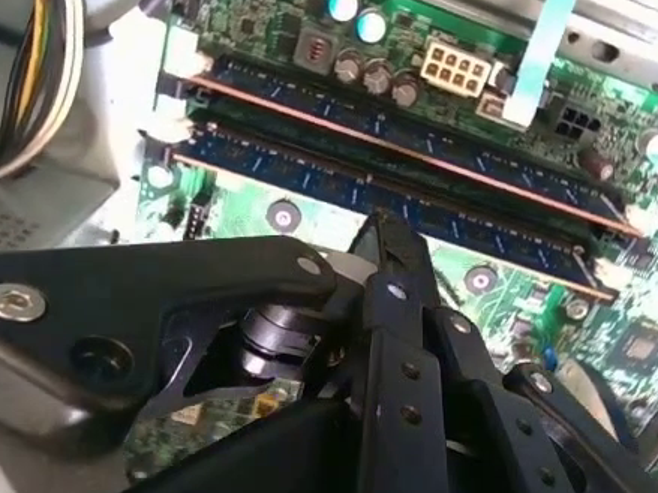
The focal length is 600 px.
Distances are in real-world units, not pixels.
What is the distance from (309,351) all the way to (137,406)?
4.5cm

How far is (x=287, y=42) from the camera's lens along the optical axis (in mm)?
183

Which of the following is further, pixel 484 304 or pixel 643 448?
pixel 643 448

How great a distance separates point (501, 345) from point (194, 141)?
136 mm

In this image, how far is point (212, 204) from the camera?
0.691ft

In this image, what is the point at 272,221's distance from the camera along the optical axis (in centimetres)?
21.2

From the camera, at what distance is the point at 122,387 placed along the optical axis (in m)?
0.067

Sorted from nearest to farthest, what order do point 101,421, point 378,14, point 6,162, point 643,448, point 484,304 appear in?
point 101,421 → point 378,14 → point 6,162 → point 484,304 → point 643,448

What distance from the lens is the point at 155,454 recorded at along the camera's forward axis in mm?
260

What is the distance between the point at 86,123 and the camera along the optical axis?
211 millimetres

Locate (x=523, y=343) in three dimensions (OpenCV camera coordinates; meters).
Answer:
(0.076, 0.038, 0.225)

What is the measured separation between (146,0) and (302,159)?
0.065m

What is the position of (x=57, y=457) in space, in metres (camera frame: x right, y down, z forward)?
(-0.030, 0.023, 0.066)

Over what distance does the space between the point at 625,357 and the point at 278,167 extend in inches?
6.11

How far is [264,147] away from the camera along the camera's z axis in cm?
18.3

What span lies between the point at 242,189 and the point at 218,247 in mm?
107

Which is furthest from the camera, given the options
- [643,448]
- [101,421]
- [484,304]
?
[643,448]

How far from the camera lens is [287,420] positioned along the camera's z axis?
7.9 centimetres

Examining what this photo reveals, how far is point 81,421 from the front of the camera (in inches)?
2.55

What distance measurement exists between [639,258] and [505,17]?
0.315 feet

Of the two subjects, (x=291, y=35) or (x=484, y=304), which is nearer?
(x=291, y=35)

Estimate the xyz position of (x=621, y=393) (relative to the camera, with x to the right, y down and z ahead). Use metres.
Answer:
(0.120, 0.060, 0.232)
